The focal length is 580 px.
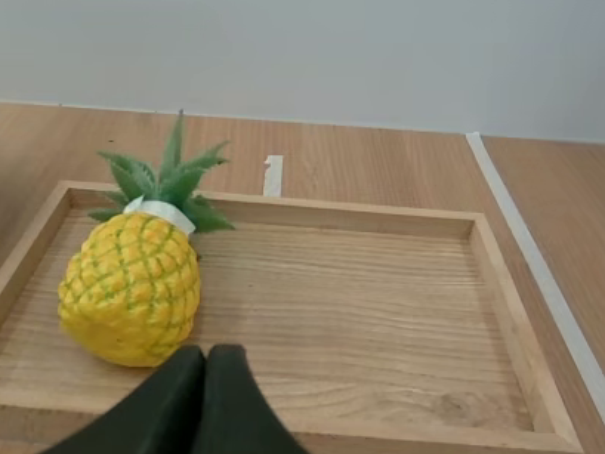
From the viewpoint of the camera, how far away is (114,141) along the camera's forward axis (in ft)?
1.44

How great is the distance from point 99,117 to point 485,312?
338mm

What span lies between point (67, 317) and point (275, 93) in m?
0.29

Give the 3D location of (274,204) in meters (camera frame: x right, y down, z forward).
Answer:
(-0.017, -0.014, 0.345)

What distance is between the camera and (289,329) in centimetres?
28.6

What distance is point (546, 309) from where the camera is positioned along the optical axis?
0.33m

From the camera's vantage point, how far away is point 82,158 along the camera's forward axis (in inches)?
16.27

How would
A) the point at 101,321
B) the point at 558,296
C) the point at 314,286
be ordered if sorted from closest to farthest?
1. the point at 101,321
2. the point at 314,286
3. the point at 558,296

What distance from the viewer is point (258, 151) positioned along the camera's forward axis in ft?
1.45

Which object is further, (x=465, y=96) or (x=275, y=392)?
(x=465, y=96)

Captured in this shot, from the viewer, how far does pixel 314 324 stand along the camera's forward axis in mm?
290

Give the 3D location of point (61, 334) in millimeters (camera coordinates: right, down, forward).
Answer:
(-116, 52, 270)

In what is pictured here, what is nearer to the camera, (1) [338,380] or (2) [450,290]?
(1) [338,380]

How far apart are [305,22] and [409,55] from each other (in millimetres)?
86

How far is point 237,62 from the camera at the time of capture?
1.494 ft

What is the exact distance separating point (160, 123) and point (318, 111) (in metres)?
0.13

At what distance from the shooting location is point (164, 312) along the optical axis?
230 millimetres

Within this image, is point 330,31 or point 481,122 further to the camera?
point 481,122

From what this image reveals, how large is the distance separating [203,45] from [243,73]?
3.8cm

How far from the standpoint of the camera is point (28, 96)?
475 mm

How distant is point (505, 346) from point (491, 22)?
10.35 inches

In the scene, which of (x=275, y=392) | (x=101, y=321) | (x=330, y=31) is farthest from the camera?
(x=330, y=31)

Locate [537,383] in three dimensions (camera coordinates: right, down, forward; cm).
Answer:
(10.2, 6.8, 25.4)
